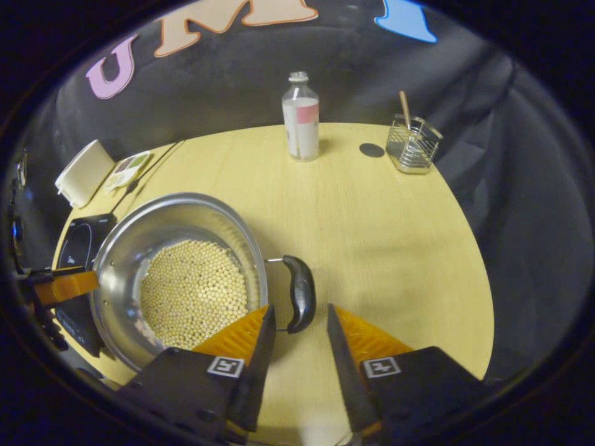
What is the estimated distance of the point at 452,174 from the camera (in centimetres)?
56.4

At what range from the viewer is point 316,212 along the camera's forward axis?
0.961 ft

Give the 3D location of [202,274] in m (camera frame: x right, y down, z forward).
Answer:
(-0.131, 0.079, 0.244)

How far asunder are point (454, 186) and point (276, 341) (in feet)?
2.679

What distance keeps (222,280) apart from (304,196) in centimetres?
18.8

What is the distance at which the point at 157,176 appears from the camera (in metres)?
0.391

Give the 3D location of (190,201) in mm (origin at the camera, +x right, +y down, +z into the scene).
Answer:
(-135, -32, 224)

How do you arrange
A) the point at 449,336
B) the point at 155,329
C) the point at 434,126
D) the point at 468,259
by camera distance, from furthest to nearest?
the point at 434,126, the point at 468,259, the point at 155,329, the point at 449,336

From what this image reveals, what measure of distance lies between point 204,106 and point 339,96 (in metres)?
0.337

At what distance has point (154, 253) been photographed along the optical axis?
261mm

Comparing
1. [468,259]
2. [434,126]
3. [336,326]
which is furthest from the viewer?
[434,126]

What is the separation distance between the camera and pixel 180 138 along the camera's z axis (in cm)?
46.5

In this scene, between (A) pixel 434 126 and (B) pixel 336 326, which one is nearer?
(B) pixel 336 326

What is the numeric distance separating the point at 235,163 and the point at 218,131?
0.194 m

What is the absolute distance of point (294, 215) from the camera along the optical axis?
292mm

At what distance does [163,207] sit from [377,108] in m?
0.527

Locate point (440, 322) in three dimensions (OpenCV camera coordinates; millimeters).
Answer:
(185, 145, 177)

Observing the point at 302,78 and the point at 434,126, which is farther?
the point at 434,126

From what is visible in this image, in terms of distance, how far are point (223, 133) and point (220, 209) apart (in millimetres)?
381

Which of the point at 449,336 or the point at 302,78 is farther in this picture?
the point at 302,78

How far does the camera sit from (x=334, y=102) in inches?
15.85

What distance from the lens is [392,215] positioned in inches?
11.08

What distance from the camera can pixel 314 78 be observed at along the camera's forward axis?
0.341m
